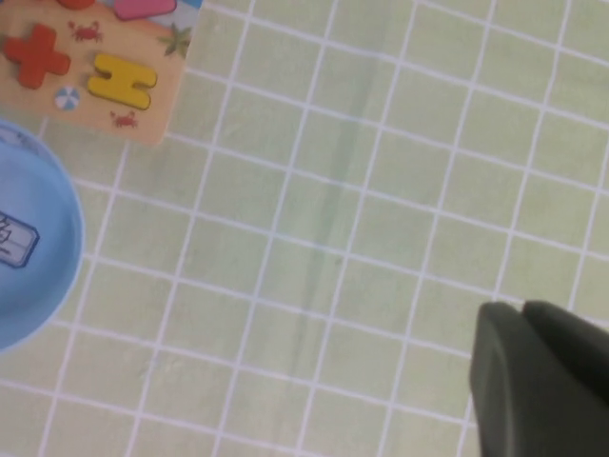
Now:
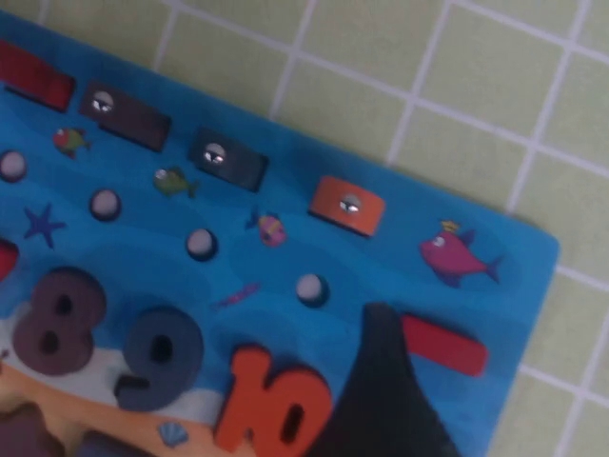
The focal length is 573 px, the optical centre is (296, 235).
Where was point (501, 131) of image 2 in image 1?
out of view
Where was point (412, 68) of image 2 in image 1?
out of view
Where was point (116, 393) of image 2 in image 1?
out of view
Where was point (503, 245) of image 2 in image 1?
out of view
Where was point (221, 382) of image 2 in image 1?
out of view
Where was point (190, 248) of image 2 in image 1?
out of view
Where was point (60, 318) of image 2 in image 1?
out of view
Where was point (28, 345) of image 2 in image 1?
out of view
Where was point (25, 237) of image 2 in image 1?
out of view
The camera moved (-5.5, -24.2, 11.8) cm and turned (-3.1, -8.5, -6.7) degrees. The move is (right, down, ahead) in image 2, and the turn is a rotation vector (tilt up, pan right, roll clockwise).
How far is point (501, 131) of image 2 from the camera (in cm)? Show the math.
In image 1: out of view, so can't triangulate
Depth ≈ 22.2 cm
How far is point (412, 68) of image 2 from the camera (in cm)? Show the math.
In image 1: out of view, so can't triangulate
Depth ≈ 22.4 cm
